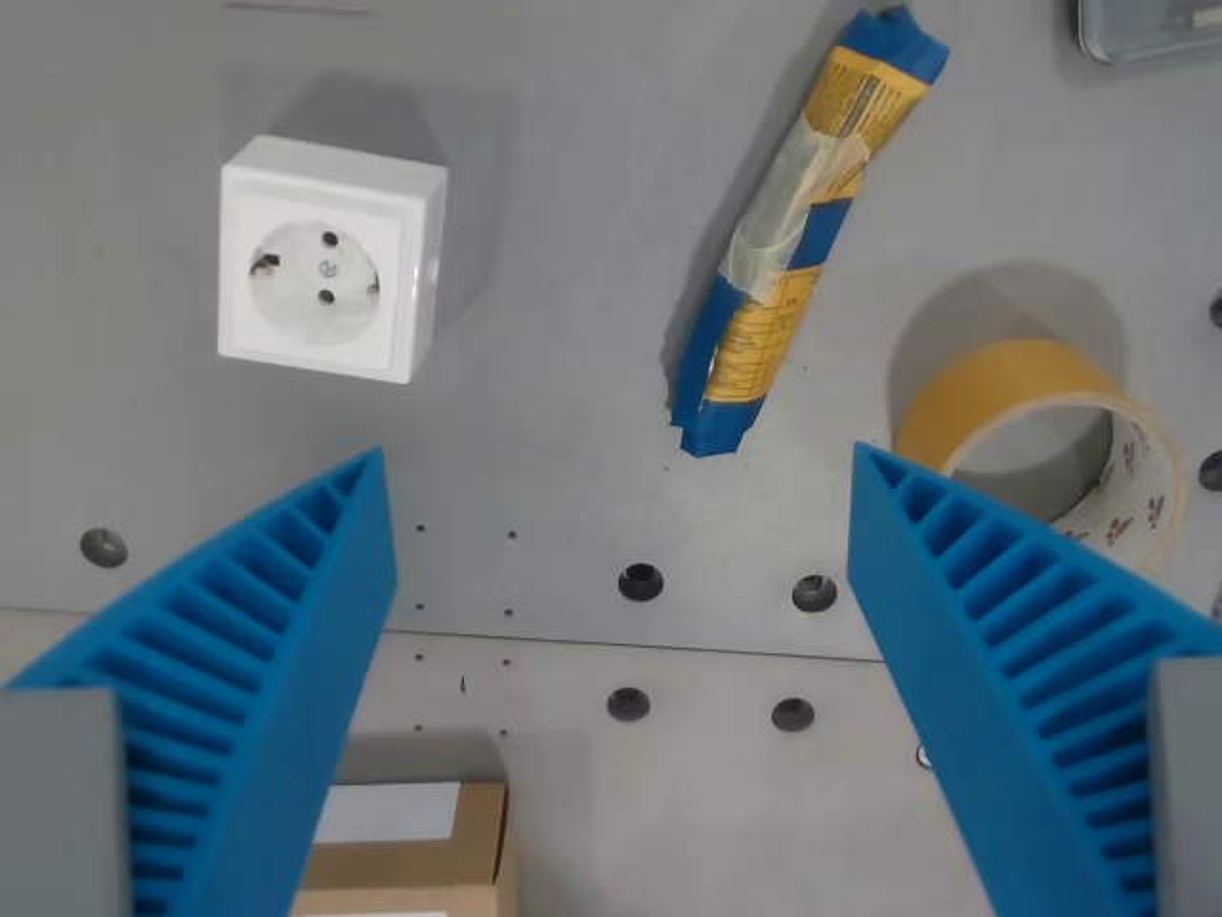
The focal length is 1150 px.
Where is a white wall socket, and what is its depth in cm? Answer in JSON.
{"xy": [329, 228], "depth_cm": 35.5}
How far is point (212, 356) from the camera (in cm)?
42.2
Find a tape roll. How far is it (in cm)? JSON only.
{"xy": [1007, 381], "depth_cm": 39.6}
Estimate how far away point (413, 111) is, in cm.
38.4
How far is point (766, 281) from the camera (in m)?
0.372
